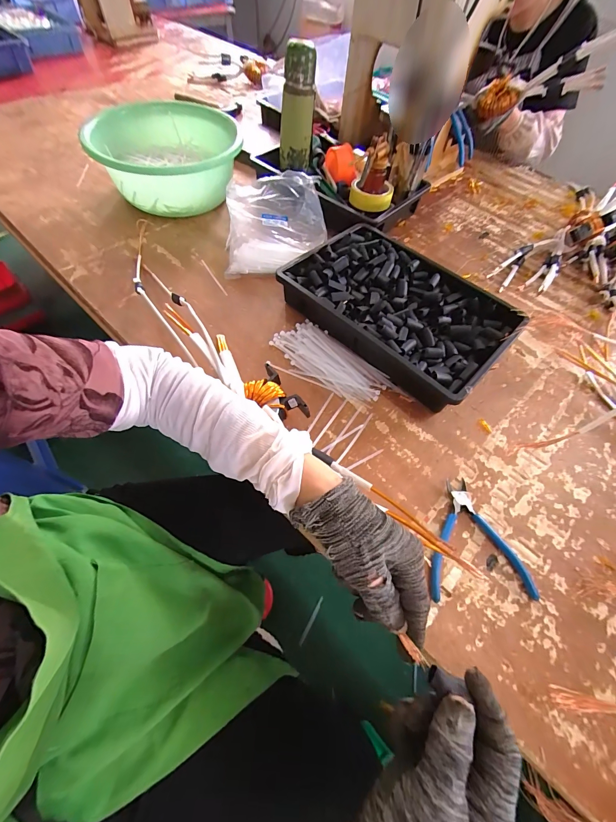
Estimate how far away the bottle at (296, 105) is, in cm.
67.2
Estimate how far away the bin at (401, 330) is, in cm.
56.9
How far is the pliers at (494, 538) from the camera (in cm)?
40.5
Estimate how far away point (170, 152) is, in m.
0.657
